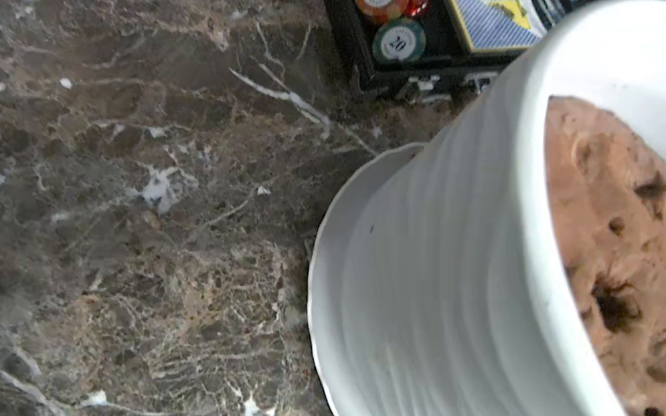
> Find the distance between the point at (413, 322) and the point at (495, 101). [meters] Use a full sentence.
The 3D distance between the point at (413, 322) and the point at (495, 101) comes to 0.083 meters.
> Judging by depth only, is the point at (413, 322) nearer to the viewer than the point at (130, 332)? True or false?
true
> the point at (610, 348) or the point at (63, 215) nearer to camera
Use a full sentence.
Comparing the point at (610, 348) with the point at (63, 215), the nearer to the camera is the point at (610, 348).
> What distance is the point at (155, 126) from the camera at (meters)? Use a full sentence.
Seen from the camera, the point at (155, 126) lies at a depth of 0.276 meters.
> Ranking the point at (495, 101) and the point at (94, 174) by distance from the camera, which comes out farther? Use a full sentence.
Between the point at (495, 101) and the point at (94, 174), the greater distance from the camera belongs to the point at (94, 174).
